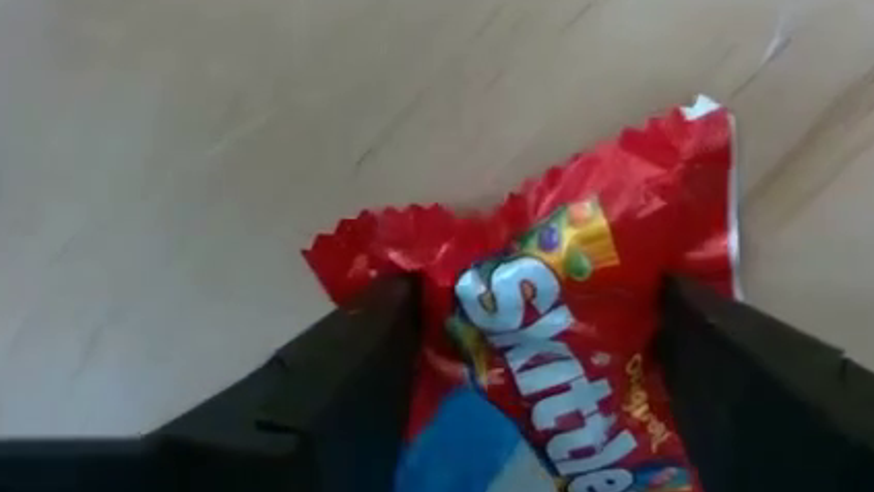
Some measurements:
[request] Compute the depth of the blue-and-white wrapper at pixel x=470, y=488 in camera coordinates. Use centimetres. No need to be exact.
[reply] That's 10 centimeters.
[request] what in-plane offset gets the end effector aligned with the blue-and-white wrapper at pixel x=470, y=488 in the wrist cam view
Use centimetres. No need to be exact.
[reply] Correction is 1 centimeter to the left and 2 centimeters down.
